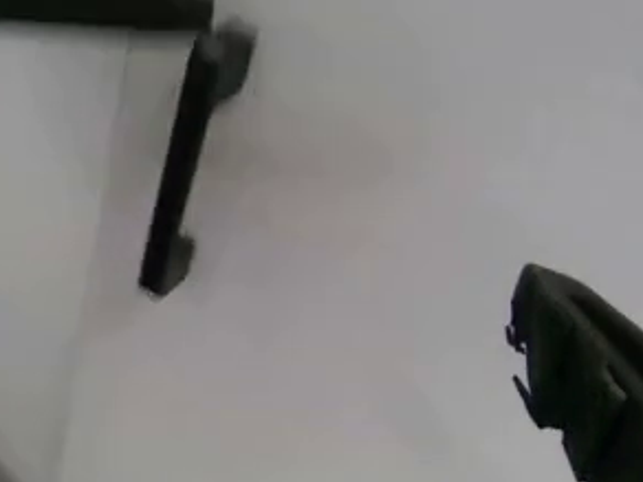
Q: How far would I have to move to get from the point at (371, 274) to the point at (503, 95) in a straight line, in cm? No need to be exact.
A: 9 centimetres
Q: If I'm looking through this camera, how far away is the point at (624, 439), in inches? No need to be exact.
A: 4 inches
